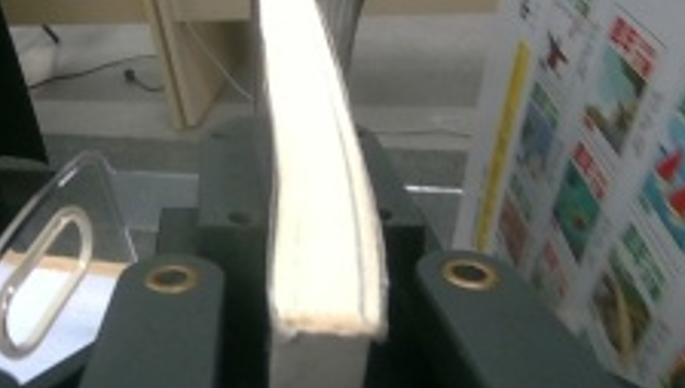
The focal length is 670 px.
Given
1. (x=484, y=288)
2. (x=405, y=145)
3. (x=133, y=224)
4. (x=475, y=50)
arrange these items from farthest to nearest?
(x=475, y=50), (x=405, y=145), (x=133, y=224), (x=484, y=288)

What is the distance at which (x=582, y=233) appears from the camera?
0.192 m

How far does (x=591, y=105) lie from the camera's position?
18.5 centimetres

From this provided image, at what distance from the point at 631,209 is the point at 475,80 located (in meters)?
1.779

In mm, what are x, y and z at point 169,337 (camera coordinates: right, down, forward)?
(-16, 13, 60)

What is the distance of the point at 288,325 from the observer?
0.063 m

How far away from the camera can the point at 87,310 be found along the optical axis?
0.439m

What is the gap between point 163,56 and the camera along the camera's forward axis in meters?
1.634

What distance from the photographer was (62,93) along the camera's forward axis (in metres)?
2.002

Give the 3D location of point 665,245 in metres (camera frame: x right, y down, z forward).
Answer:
(0.066, 0.010, 0.155)

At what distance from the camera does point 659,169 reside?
157 millimetres

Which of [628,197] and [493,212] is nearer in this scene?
[628,197]

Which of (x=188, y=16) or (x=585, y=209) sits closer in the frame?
(x=585, y=209)

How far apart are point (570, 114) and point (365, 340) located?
0.494 feet

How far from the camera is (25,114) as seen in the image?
141.2cm

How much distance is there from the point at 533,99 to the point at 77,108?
6.275 feet

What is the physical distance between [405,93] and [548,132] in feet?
5.531
